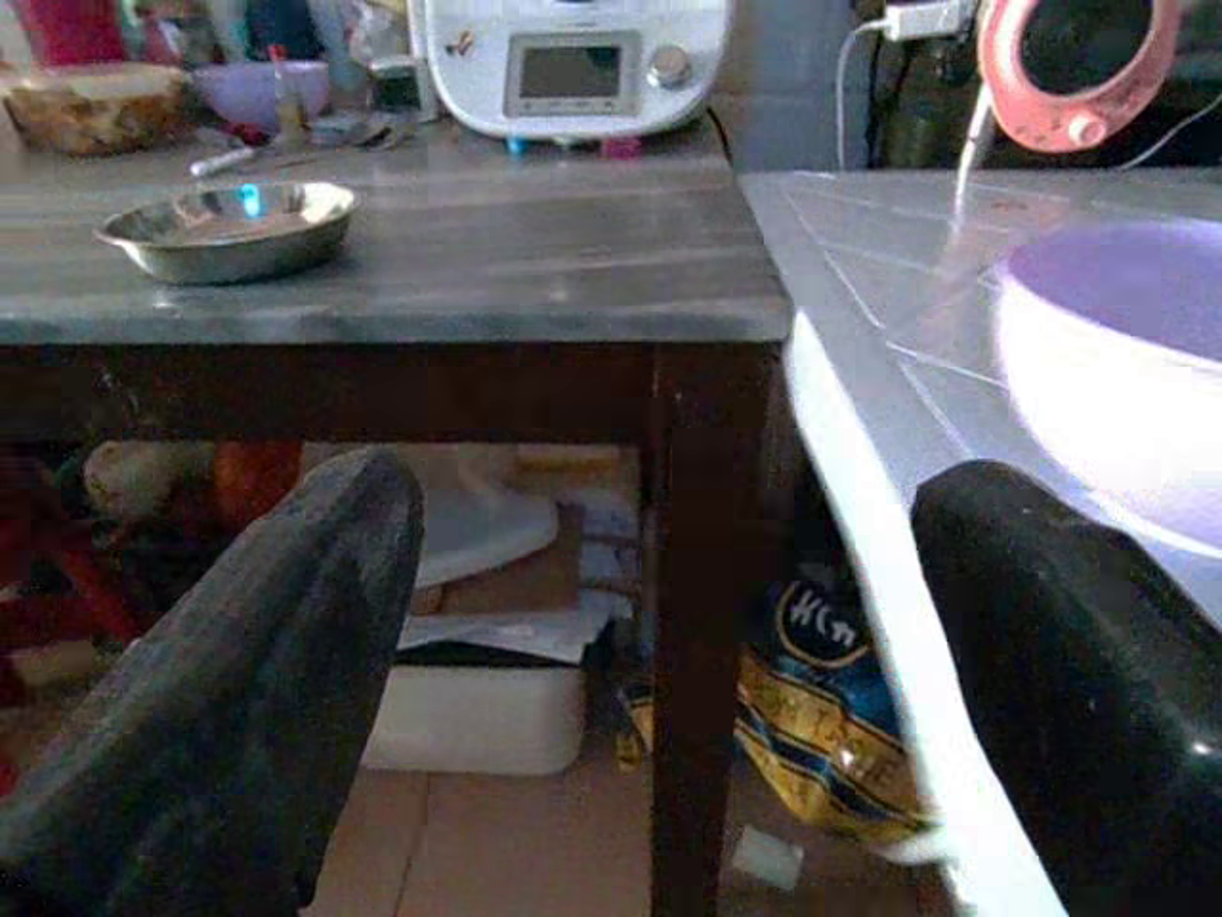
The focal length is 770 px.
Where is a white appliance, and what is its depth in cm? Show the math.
Location: (524, 67)
Edges: (432, 70), (716, 70)
Size in the image = 716 − 432 = 284 px
Actual size ≈ 25.6 cm
Distance = focal length × actual size / size in the image = 770 × 25.6 / 284 = 69.4 cm
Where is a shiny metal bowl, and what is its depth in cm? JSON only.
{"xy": [252, 247], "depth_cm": 39.5}
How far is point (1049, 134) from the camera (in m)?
0.567
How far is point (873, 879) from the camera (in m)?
0.809
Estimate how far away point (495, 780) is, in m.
0.925
